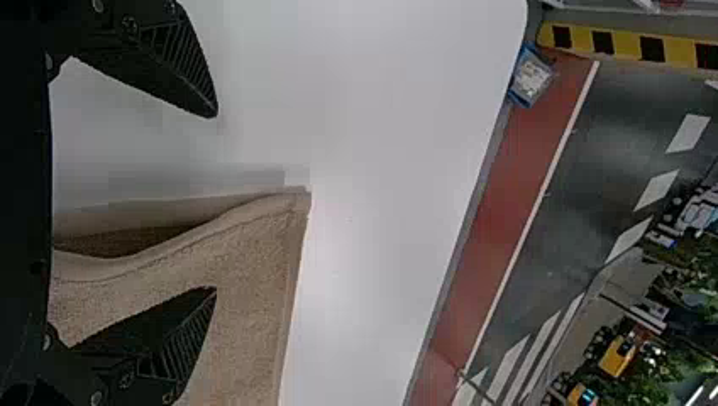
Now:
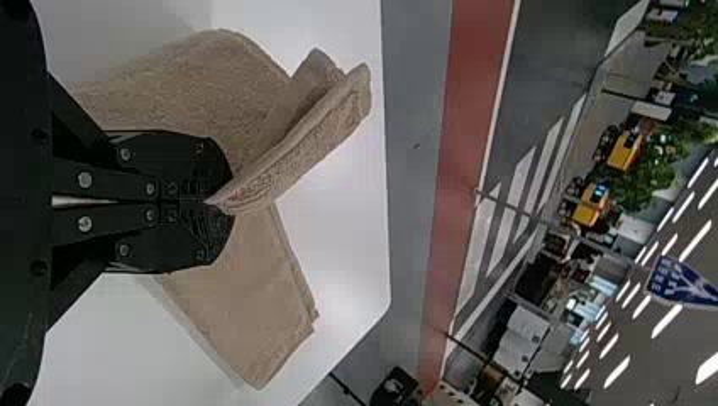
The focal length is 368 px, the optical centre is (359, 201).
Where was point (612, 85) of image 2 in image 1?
[609, 292]
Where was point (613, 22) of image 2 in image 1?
[615, 236]
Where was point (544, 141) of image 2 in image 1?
[538, 331]
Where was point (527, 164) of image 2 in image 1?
[516, 354]
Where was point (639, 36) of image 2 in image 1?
[637, 252]
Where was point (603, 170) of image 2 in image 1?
[593, 368]
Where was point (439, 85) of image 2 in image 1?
[448, 270]
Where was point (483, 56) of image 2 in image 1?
[494, 251]
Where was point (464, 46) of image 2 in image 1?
[479, 240]
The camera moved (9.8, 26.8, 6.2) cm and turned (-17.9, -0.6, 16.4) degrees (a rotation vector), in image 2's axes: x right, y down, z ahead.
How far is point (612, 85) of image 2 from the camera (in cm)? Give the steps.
In image 1: (609, 292)
Lens distortion: small
With the camera's turn undone = (609, 292) rotated by (17.9, 0.6, -16.4) degrees = (614, 102)
Shift in y = 102 - 85 = 17 px
Pixels from centre = 102 - 201 = -99 px
Depth = (focal length · move down - pixels from centre · move ahead) / shift = (368 · 26.8 - (-99) · 6.2) / 17 = (9862.4 - (-613.8)) / 17 = 10476.2 / 17 = 616.2 cm
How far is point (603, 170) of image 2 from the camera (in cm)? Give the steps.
In image 1: (593, 368)
Lens distortion: small
With the camera's turn undone = (593, 368) rotated by (17.9, 0.6, -16.4) degrees = (604, 178)
Shift in y = 178 - 170 = 8 px, too small to triangulate
Estimated depth ≈ 838.1 cm
